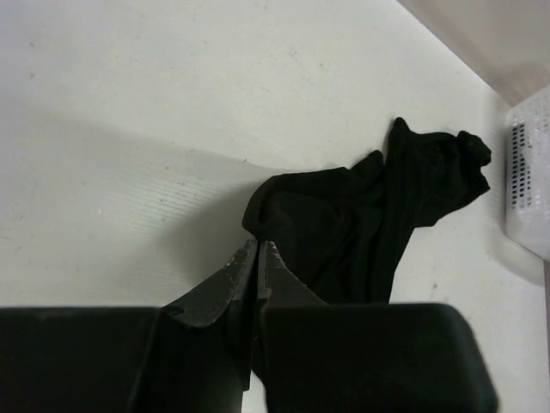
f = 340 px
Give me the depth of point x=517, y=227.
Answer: 0.591 m.
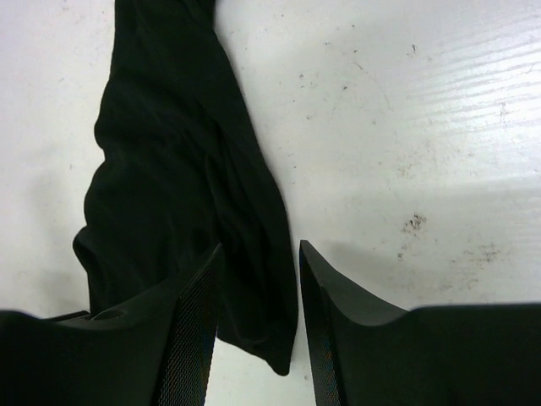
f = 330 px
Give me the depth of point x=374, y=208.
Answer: 0.169 m.
